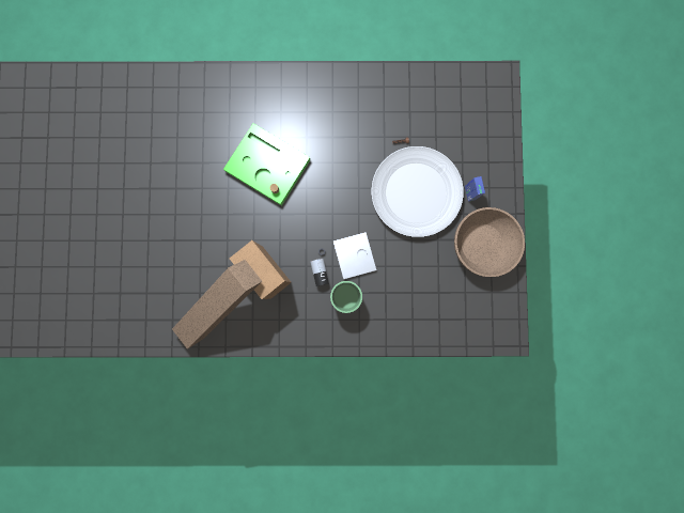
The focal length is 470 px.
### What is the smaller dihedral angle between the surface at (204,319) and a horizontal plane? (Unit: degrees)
36

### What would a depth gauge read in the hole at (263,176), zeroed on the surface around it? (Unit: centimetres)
1

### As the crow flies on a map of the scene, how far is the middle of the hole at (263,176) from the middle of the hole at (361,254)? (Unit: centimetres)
25

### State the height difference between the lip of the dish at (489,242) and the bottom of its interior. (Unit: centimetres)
5

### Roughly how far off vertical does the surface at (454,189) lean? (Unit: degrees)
61

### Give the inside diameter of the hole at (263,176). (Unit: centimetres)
3

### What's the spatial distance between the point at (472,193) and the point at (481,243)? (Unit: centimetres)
10

